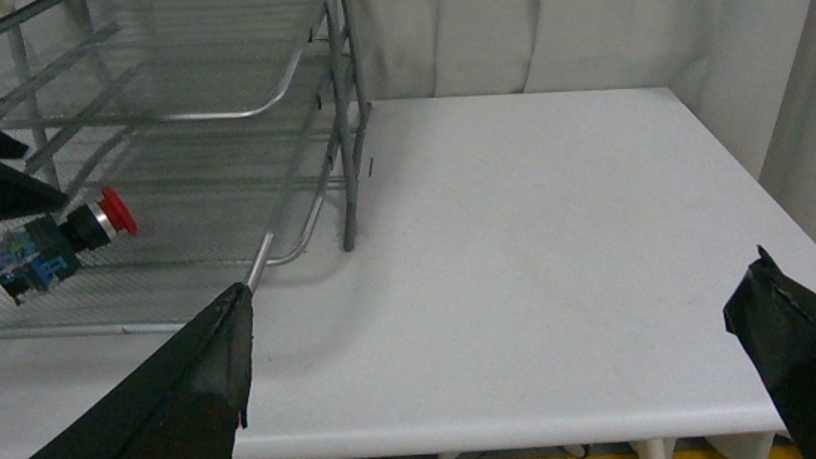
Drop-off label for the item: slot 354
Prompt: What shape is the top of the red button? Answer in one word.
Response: Round

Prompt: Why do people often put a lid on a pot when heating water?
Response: A lid keeps heat in, so the water boils sooner.

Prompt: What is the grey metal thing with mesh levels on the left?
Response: A wire rack

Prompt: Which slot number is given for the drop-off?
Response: Slot 354

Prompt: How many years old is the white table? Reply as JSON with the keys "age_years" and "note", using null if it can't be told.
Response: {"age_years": null, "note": "The table's age can't be told from the photo."}

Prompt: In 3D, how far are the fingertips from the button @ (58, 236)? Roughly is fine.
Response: Something like 338 millimetres.

